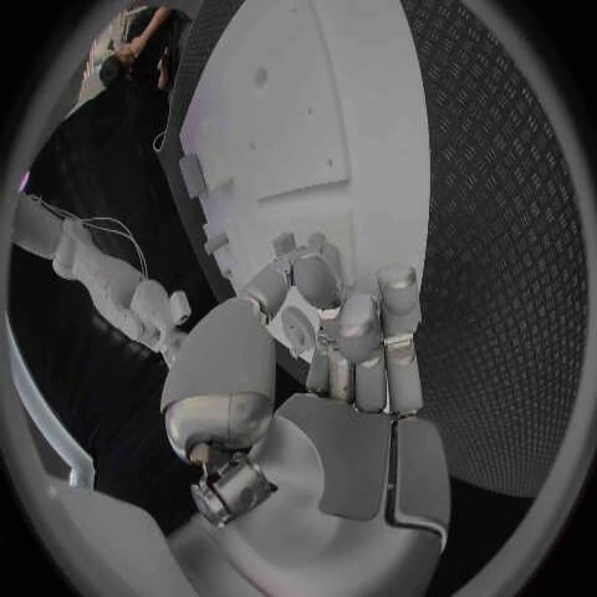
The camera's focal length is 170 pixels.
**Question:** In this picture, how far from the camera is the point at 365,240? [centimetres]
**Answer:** 12 centimetres

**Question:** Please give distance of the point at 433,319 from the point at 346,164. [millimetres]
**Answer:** 112 millimetres

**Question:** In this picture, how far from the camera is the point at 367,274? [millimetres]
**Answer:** 127 millimetres

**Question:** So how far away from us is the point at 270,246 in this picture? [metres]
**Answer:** 0.19 metres

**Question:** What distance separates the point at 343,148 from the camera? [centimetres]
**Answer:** 9 centimetres

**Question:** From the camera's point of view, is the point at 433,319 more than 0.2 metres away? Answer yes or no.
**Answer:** No

